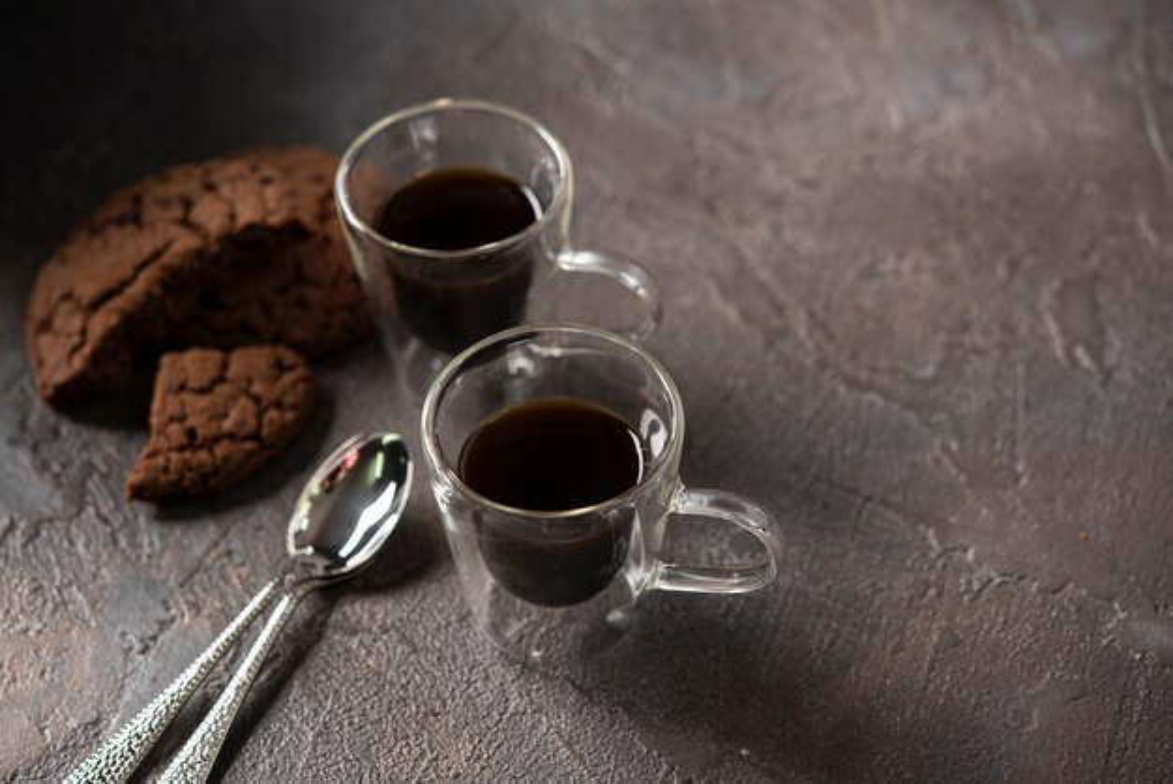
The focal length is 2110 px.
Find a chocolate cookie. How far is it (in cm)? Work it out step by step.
Location: (148, 269)
Endpoints: (32, 362), (272, 167)
Size in the image = √((272 − 32)² + (362 − 167)²) = 309 px
Actual size ≈ 8.3 cm
Distance from the camera = focal length × actual size / size in the image = 2110 × 8.3 / 309 = 56.7 cm
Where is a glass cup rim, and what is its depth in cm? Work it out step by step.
Location: (538, 331)
Endpoints: (420, 421), (683, 411)
Size in the image = √((683 − 420)² + (421 − 411)²) = 263 px
Actual size ≈ 6.1 cm
Distance from the camera = focal length × actual size / size in the image = 2110 × 6.1 / 263 = 48.9 cm
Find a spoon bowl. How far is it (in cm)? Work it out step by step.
Location: (349, 507)
Endpoints: (302, 578), (398, 436)
Size in the image = √((398 − 302)² + (578 − 436)²) = 171 px
Actual size ≈ 4.3 cm
Distance from the camera = focal length × actual size / size in the image = 2110 × 4.3 / 171 = 53.1 cm
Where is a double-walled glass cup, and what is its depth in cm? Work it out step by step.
Location: (576, 546)
Endpoints: (486, 340), (636, 614)
Size in the image = √((636 − 486)² + (614 − 340)²) = 312 px
Actual size ≈ 7.5 cm
Distance from the camera = focal length × actual size / size in the image = 2110 × 7.5 / 312 = 50.7 cm
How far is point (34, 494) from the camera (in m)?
0.54
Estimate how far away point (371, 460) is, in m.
0.54
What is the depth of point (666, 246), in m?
0.60
